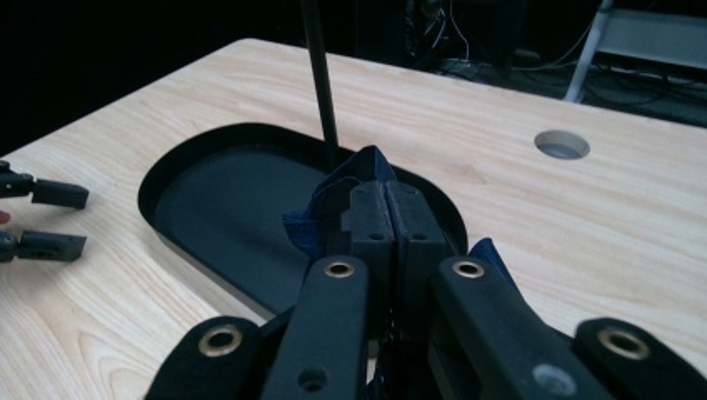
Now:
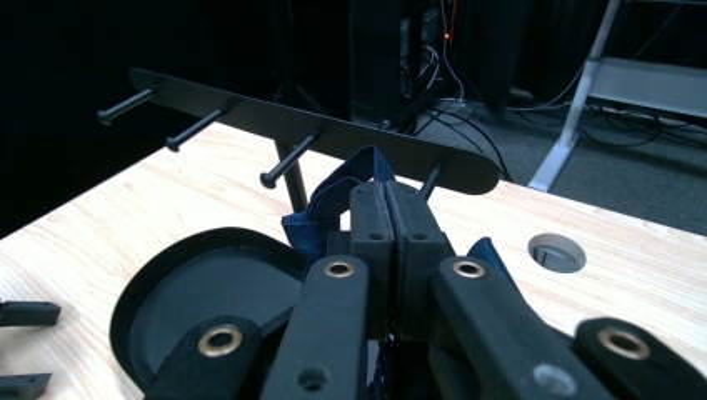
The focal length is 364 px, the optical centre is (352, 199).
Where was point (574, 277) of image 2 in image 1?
[579, 163]
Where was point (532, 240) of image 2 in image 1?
[538, 137]
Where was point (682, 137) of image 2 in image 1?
[690, 96]
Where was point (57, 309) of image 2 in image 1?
[85, 192]
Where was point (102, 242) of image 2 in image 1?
[121, 146]
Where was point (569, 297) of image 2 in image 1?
[572, 178]
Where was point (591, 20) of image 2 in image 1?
out of view
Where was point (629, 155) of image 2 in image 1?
[634, 113]
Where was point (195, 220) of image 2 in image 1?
[211, 128]
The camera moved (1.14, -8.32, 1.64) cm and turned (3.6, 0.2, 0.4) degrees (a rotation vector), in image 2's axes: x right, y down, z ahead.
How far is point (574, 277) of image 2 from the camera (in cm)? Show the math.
In image 1: (579, 163)
Lens distortion: small
With the camera's turn undone = (579, 163) rotated by (-3.6, -0.2, -0.4) degrees = (576, 184)
Parallax in y = 184 - 277 = -93 px
Pixels from centre = 184 - 199 = -15 px
Depth = (focal length · move down - pixels from centre · move ahead) / parallax = (364 · (-8.32) - (-15) · 1.64) / (-93) = (-3028.48 - (-24.6)) / (-93) = -3003.88 / (-93) = 32.3 cm
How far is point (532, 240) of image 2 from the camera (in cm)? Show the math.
In image 1: (538, 137)
Lens distortion: small
With the camera's turn undone = (538, 137) rotated by (-3.6, -0.2, -0.4) degrees = (534, 159)
Parallax in y = 159 - 240 = -81 px
Pixels from centre = 159 - 199 = -40 px
Depth = (focal length · move down - pixels from centre · move ahead) / parallax = (364 · (-8.32) - (-40) · 1.64) / (-81) = (-3028.48 - (-65.6)) / (-81) = -2962.88 / (-81) = 36.6 cm
